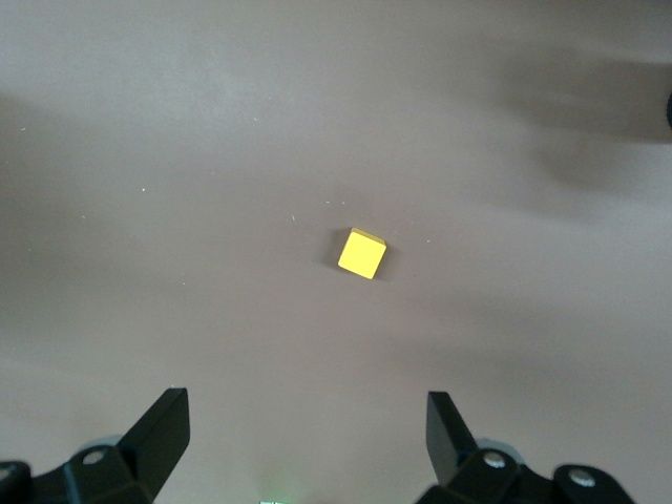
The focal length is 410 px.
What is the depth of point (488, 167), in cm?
55.2
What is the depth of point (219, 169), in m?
0.574
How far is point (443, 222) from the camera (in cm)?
57.1
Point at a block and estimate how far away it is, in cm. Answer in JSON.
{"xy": [360, 254], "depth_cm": 54.9}
